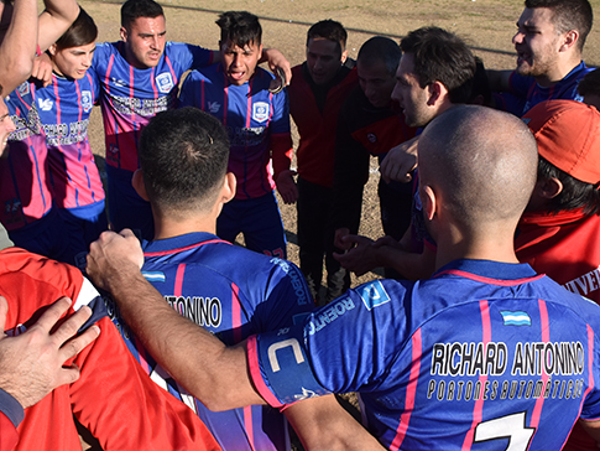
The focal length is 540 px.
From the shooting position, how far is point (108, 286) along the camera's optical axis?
197 cm

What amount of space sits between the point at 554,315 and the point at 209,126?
4.98ft

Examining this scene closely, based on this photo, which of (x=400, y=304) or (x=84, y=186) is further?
(x=84, y=186)

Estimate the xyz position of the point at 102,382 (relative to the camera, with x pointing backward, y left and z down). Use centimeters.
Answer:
(-165, 62, 49)

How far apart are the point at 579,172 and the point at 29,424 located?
6.79ft

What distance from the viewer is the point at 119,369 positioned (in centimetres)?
169

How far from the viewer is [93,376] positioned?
5.40 ft

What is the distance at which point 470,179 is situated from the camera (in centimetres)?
175

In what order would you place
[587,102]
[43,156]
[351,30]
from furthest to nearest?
1. [351,30]
2. [43,156]
3. [587,102]

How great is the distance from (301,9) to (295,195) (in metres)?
20.2

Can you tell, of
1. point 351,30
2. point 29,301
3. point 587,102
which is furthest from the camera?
point 351,30

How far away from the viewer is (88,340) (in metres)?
1.60

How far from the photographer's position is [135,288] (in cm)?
192

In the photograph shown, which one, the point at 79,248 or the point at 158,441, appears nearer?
the point at 158,441

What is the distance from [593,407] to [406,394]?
0.70 m

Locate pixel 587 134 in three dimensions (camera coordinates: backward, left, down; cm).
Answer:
(-211, -108, -34)

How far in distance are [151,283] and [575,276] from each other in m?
1.64

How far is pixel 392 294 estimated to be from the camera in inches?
65.4

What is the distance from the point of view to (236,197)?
4951 mm

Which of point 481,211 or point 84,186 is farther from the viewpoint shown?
point 84,186

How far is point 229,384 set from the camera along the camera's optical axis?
5.54 ft

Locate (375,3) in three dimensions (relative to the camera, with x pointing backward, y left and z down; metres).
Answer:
(-25.41, -3.44, -10.19)

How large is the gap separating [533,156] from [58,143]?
4.07 meters
